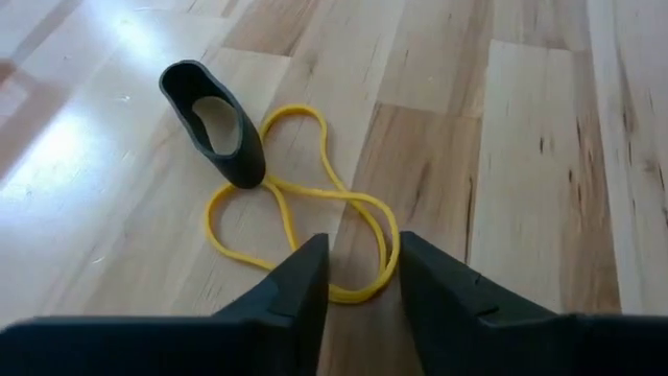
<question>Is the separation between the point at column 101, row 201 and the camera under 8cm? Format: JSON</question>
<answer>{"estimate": false}</answer>
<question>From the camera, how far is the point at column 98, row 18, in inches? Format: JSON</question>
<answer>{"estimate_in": 7}</answer>
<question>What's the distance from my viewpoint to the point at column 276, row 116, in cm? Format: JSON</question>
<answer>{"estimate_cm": 14}</answer>
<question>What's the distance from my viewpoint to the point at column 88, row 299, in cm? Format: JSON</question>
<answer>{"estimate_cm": 11}</answer>
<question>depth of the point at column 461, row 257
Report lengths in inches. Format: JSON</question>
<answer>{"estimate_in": 4}</answer>
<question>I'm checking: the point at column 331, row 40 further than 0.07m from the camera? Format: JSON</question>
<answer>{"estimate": true}</answer>
